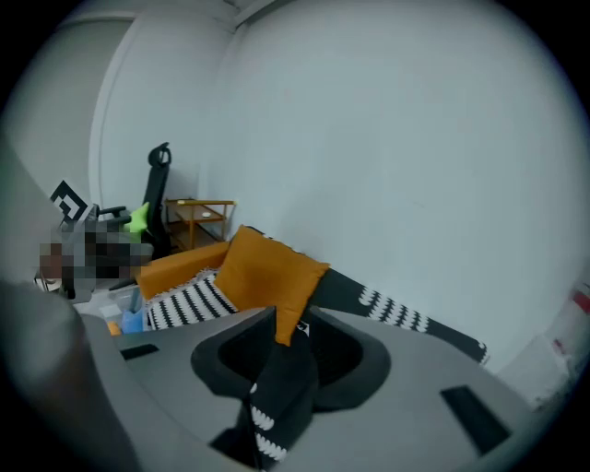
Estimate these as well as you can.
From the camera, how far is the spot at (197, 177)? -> Close to 44.2 inches.
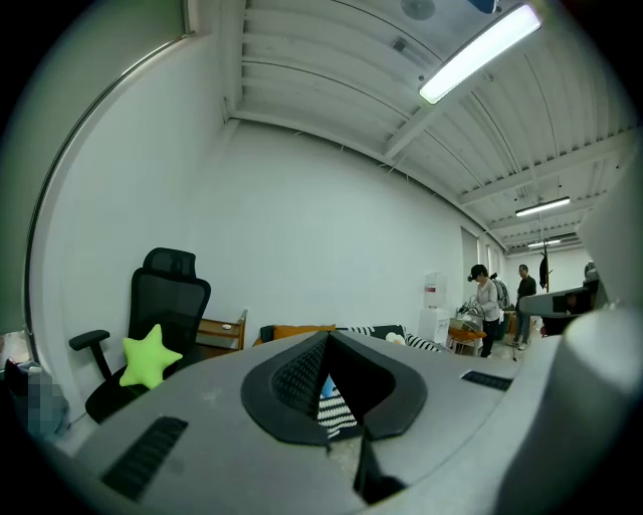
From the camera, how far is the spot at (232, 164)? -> Close to 48.8 inches.
